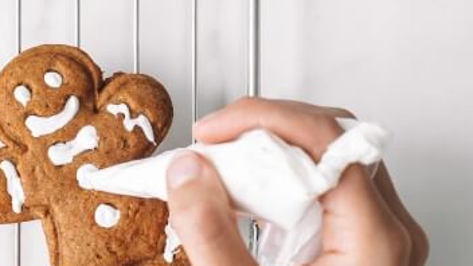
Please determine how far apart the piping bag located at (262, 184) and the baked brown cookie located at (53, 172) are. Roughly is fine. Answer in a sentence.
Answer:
The actual distance between the piping bag located at (262, 184) and the baked brown cookie located at (53, 172) is close to 0.11 metres.
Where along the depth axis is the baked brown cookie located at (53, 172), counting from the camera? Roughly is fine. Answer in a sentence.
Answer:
Seen from the camera, the baked brown cookie located at (53, 172) lies at a depth of 0.59 metres.
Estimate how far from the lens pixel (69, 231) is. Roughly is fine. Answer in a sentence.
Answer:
The depth of pixel (69, 231) is 0.59 metres.
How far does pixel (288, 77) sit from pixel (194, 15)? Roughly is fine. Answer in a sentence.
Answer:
Going straight from pixel (194, 15) to pixel (288, 77) covers 0.05 metres.
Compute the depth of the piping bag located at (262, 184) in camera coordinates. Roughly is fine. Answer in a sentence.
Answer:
Relative to the camera, the piping bag located at (262, 184) sits at a depth of 0.52 metres.
